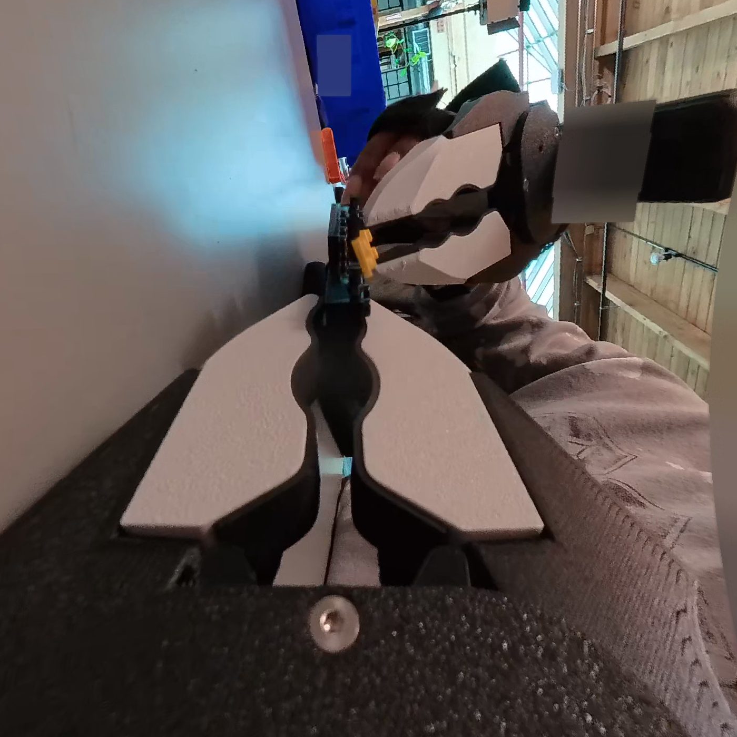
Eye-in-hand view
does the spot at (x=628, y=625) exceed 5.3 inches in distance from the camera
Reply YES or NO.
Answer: NO.
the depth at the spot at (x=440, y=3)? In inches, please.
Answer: 180.9 inches from the camera.
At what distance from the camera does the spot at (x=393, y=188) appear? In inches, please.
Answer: 6.8 inches from the camera.
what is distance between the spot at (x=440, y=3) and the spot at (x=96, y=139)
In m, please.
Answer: They're about 6.230 meters apart.
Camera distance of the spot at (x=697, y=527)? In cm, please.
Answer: Roughly 28.9 centimeters.
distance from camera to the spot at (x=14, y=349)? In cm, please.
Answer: About 7.3 centimeters.
